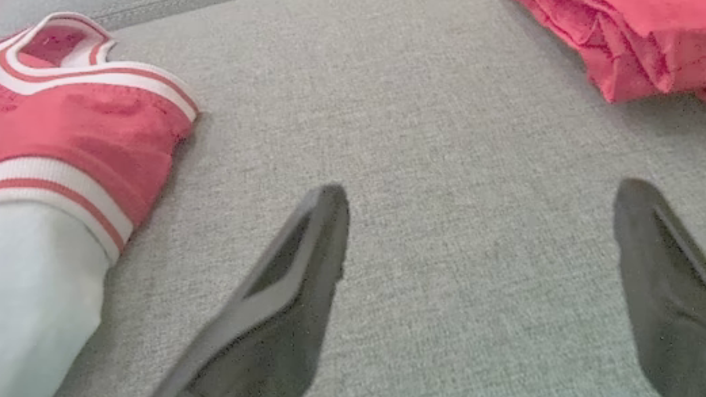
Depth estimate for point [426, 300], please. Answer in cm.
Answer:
19.2 centimeters.
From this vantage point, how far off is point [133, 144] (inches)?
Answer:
9.9 inches.
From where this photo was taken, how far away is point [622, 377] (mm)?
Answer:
161 millimeters.
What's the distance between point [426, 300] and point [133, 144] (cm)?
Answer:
12.4 centimeters.
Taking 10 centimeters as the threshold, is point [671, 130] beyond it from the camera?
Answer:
Yes.
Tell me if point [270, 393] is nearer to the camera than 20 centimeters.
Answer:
Yes.
